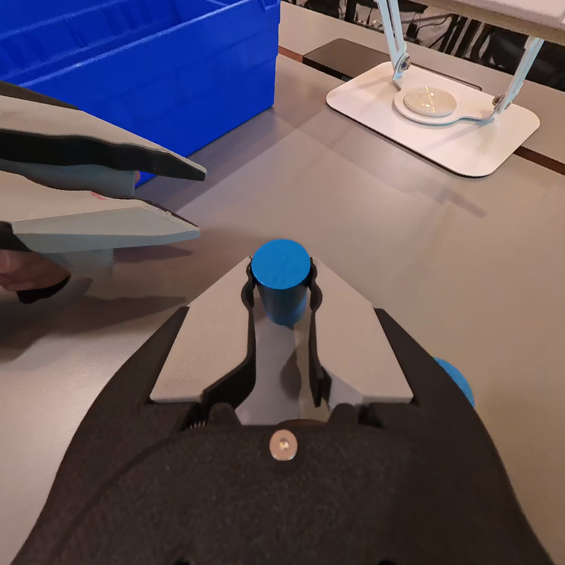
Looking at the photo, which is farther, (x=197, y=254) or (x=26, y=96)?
(x=197, y=254)

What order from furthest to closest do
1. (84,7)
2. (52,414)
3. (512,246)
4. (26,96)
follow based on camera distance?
(84,7), (512,246), (52,414), (26,96)

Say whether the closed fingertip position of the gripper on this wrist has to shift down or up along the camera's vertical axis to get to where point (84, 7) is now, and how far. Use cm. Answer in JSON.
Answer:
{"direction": "up", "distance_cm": 30.4}

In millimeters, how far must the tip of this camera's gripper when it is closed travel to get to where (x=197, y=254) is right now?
96

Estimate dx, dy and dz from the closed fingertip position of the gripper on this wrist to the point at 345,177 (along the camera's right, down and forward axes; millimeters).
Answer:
(68, -98, 101)

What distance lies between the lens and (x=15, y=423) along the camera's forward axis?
153 millimetres

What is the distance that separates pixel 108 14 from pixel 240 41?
206 mm

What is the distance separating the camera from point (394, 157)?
26.7cm

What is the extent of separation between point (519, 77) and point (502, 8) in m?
0.109

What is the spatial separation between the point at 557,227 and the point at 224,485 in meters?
0.327

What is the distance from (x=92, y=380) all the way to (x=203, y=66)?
0.278 m

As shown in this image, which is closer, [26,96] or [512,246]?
[26,96]

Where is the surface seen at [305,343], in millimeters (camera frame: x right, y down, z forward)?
(17, 45, 173)

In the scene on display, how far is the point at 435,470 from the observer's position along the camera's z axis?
0.046 m

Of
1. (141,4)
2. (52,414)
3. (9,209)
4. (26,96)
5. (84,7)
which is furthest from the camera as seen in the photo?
(141,4)

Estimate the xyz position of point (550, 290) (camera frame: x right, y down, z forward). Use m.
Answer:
(0.213, 0.006, 0.189)

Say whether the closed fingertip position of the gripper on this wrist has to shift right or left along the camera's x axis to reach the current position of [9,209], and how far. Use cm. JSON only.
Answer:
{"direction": "left", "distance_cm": 9.9}

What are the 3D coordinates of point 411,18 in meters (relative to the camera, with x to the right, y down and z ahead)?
(1.183, -2.423, 2.177)

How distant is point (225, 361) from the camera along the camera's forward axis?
0.236 feet

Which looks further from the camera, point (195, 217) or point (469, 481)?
point (195, 217)

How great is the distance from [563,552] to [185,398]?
209 millimetres

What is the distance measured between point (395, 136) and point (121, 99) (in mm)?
277

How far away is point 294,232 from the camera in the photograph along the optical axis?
0.221m

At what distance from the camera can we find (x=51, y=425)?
15.2 centimetres

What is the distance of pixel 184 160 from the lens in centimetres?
13.1

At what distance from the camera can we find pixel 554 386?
157 millimetres

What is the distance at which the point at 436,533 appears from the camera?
1.54 inches
